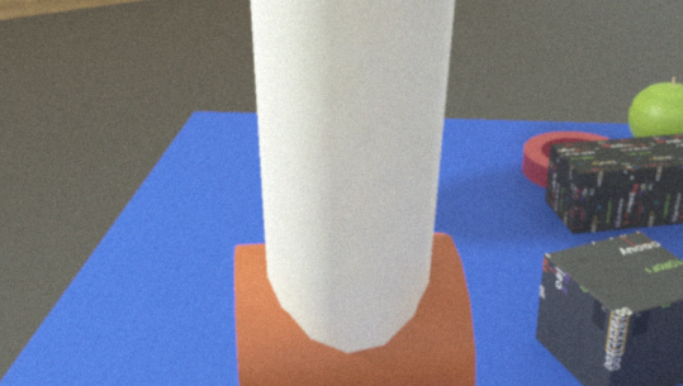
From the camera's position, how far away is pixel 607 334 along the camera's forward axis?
1.919 ft

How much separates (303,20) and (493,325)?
0.458 metres

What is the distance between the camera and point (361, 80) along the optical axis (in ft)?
0.974

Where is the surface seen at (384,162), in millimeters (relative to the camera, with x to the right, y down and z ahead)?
(16, -12, 321)

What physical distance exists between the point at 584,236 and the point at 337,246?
0.526 metres

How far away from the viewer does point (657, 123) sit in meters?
0.940

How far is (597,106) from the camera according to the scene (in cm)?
275.4

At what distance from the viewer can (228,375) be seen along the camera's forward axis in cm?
64.0

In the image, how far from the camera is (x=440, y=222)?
0.844 metres

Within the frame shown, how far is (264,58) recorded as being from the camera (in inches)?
12.34

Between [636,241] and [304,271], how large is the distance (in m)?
0.380

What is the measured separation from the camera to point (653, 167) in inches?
31.49

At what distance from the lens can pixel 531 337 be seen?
678mm

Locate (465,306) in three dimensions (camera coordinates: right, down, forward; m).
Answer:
(0.056, 0.052, 0.391)

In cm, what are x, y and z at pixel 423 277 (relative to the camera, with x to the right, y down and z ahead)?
(3.7, 3.8, 38.6)
